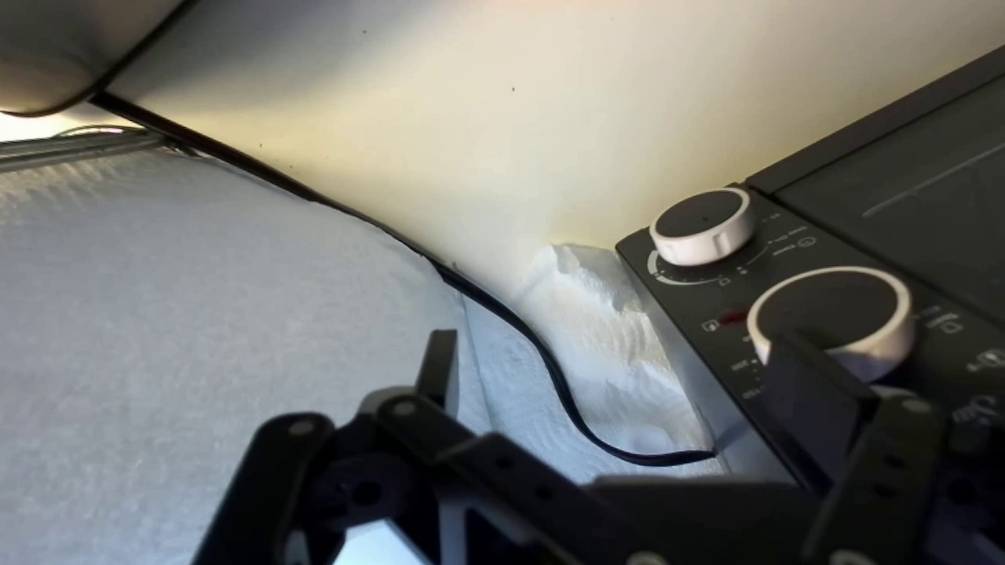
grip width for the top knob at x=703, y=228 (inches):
1.5
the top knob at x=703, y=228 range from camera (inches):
9.0
